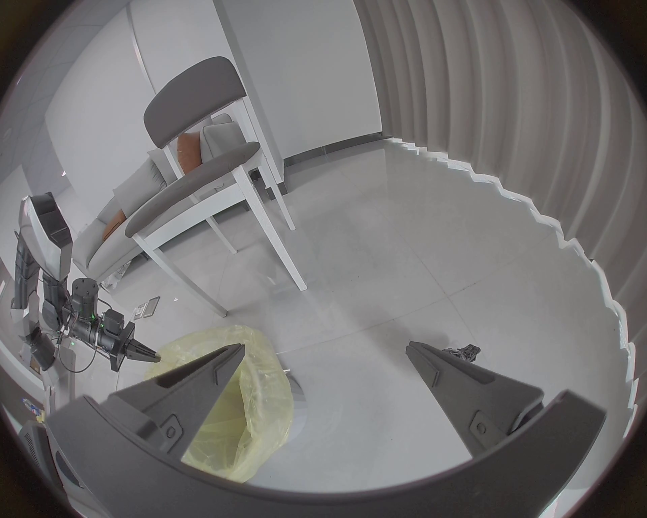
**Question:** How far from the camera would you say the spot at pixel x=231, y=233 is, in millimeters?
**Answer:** ~1051 mm

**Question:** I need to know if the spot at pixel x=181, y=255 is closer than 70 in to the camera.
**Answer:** Yes

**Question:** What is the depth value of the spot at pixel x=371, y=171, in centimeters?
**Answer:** ~113.4 cm

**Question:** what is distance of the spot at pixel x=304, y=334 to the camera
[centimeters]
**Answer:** ~48.3 cm

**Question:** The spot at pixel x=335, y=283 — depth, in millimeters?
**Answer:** ~578 mm

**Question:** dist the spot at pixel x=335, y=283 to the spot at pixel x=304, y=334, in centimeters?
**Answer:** ~19.2 cm

